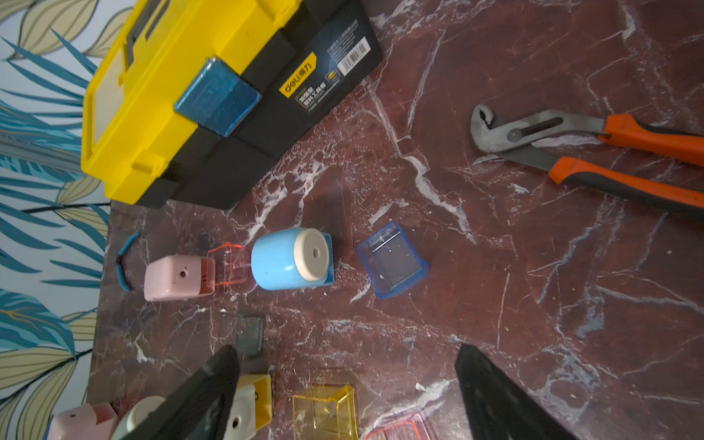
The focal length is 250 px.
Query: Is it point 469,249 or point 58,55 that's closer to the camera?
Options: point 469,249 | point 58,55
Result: point 469,249
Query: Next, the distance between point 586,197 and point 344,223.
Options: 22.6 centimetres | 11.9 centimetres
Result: 22.6 centimetres
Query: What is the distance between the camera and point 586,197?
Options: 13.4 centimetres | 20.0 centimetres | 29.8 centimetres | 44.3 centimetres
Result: 20.0 centimetres
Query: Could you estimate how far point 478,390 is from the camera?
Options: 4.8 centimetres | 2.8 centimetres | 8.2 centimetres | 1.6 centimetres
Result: 8.2 centimetres
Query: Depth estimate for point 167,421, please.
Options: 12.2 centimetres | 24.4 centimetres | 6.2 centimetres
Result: 6.2 centimetres
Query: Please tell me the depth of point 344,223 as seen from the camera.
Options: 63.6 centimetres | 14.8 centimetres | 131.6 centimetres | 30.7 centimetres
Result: 30.7 centimetres
